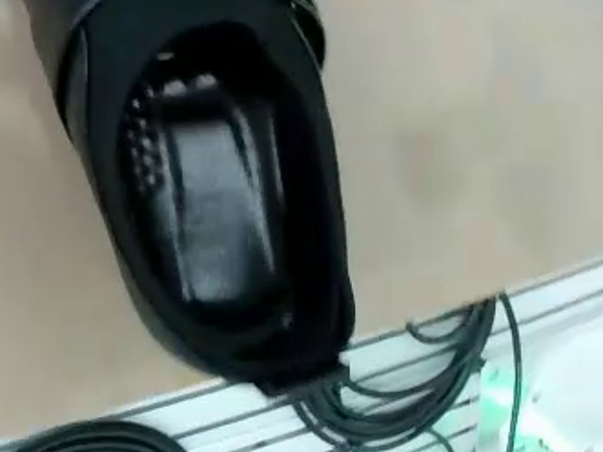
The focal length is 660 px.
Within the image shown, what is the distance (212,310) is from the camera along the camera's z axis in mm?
181

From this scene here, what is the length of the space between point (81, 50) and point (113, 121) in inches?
0.79

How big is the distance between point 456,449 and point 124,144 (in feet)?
1.623

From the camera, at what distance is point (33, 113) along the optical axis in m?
0.224

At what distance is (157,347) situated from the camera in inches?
10.45

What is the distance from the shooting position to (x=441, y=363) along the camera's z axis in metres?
0.522

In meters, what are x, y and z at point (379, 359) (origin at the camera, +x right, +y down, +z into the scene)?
(0.061, 0.100, 0.492)

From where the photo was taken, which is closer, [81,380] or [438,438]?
[81,380]

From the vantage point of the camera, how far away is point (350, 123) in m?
0.276

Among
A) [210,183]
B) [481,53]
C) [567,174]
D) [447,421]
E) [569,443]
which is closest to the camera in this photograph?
[210,183]

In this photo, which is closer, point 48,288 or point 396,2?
point 48,288

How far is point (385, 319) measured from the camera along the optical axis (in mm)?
308

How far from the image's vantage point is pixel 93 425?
0.409 metres

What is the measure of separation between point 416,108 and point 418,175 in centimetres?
3.0

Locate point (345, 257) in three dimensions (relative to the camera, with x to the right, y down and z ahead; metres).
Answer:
(0.013, 0.009, 0.193)

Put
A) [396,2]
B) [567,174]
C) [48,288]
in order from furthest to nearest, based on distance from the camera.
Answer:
[567,174], [396,2], [48,288]

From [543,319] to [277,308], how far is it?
431 mm

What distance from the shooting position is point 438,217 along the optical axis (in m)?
0.306

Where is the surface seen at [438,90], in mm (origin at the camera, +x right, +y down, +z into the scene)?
(62, -61, 289)

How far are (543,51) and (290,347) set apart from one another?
213 mm

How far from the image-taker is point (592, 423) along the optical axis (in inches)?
19.79
